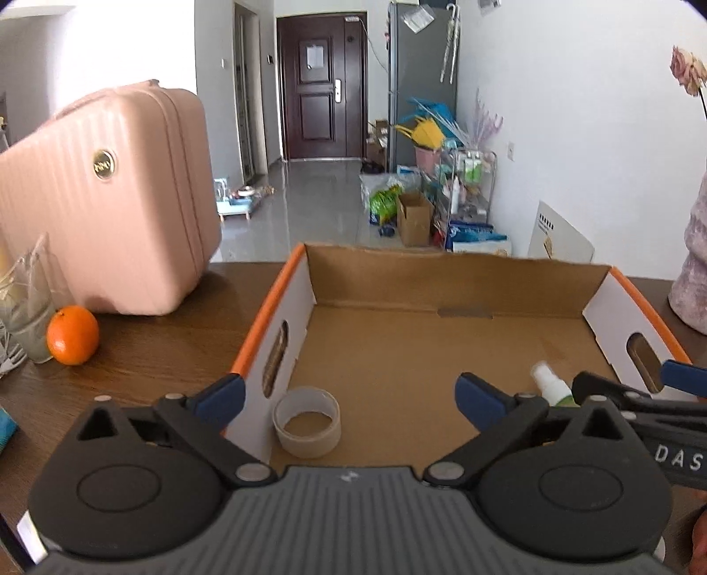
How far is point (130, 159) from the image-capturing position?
0.685ft

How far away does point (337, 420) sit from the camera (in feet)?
0.636

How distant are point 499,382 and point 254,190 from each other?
283.4 cm

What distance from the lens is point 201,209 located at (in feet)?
1.064

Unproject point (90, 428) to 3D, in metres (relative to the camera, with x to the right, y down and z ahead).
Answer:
(-0.072, 0.037, 0.064)

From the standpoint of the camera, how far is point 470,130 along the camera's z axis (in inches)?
79.32

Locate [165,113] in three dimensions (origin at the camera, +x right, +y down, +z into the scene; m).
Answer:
(-0.165, -0.161, 0.227)

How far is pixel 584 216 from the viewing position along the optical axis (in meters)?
0.872

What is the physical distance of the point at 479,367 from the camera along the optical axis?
26.2 cm

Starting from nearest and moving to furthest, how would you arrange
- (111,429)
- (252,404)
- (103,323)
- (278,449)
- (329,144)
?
(111,429), (252,404), (278,449), (103,323), (329,144)

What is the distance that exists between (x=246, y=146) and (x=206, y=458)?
3.646 meters

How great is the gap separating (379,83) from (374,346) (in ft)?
14.313

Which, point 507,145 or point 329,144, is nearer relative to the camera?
point 507,145

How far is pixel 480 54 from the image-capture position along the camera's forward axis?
1.614 metres

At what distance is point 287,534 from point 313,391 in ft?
0.572

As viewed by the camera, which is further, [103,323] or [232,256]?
[232,256]

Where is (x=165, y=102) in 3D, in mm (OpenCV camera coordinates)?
(-168, -174, 227)

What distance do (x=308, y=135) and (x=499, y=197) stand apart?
10.764ft

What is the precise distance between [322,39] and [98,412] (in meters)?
4.654

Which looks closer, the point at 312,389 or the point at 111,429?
the point at 111,429

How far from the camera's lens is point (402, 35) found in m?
2.003

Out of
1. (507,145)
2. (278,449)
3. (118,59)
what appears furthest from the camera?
(118,59)

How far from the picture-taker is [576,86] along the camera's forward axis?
2.532 ft
